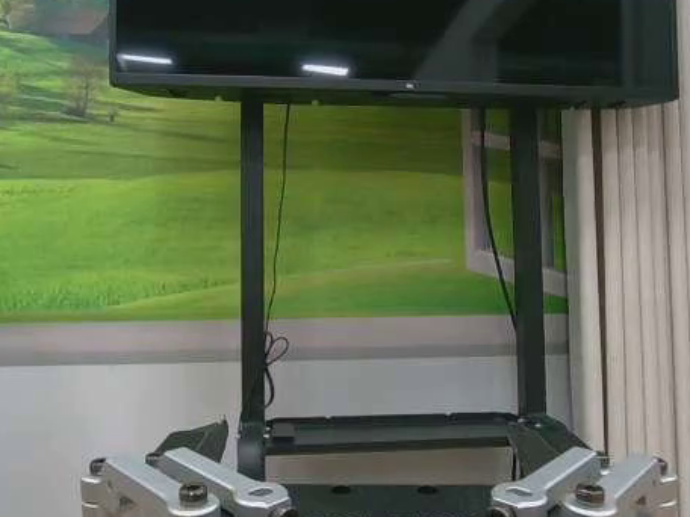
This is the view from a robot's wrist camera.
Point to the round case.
not in this picture

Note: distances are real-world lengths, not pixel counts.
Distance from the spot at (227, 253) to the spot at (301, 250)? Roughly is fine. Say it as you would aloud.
fifteen centimetres

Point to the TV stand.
(385, 437)

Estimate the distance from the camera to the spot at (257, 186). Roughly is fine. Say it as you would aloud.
one hundred seven centimetres

